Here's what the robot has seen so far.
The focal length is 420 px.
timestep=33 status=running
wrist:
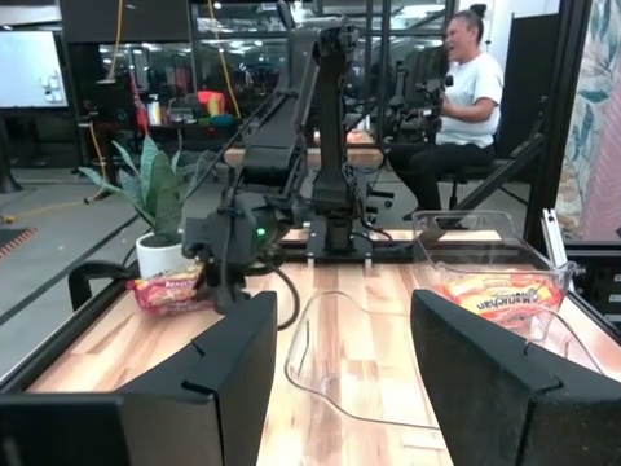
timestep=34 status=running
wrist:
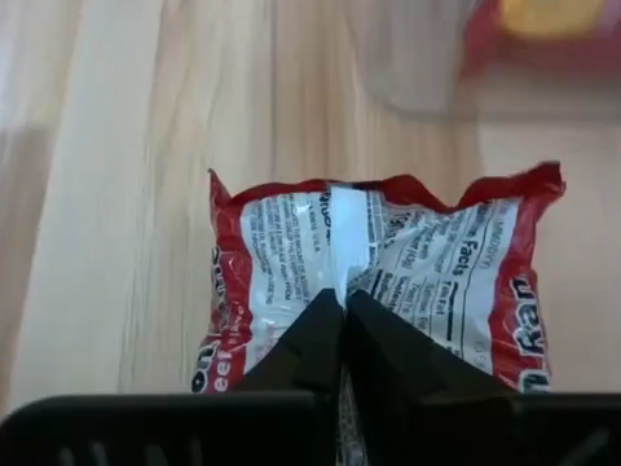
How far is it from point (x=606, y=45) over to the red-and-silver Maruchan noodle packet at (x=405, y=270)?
Around 11.5 cm.

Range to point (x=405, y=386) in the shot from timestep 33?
Around 50.0 cm.

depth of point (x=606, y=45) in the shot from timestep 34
Around 14.8 cm.

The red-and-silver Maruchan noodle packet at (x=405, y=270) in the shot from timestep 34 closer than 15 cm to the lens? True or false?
True.

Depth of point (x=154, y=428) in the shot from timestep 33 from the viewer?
Around 4.0 cm.

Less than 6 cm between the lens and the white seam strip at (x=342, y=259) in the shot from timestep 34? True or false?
False.

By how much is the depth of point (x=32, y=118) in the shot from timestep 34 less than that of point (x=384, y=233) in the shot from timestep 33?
71.4 cm.

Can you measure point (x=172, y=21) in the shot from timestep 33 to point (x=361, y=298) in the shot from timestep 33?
Around 435.7 cm.

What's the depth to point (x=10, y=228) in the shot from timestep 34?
Around 18.0 cm.

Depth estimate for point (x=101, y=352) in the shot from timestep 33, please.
Around 56.1 cm.

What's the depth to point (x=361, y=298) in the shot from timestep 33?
Around 70.1 cm.

